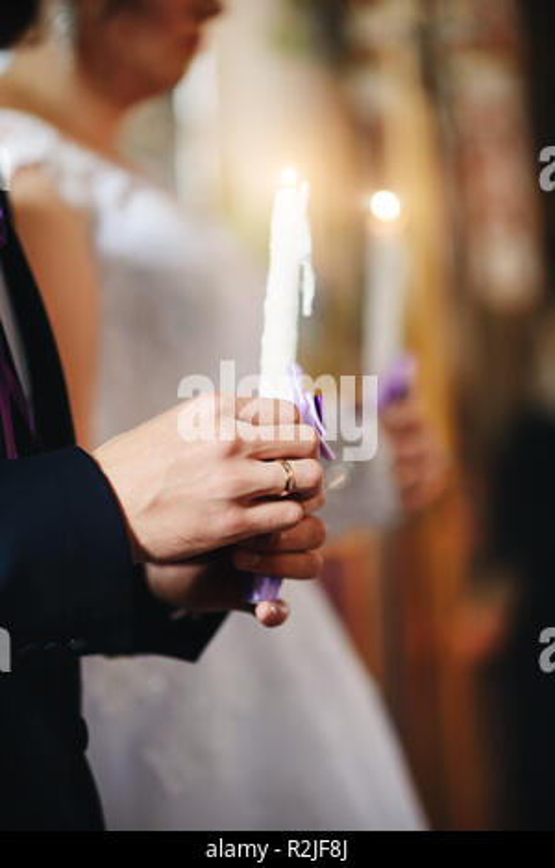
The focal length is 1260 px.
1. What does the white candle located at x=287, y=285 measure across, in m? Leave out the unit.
0.019
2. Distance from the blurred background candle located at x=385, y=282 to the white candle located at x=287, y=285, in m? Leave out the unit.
0.253
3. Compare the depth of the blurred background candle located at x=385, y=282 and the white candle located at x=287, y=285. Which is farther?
blurred background candle
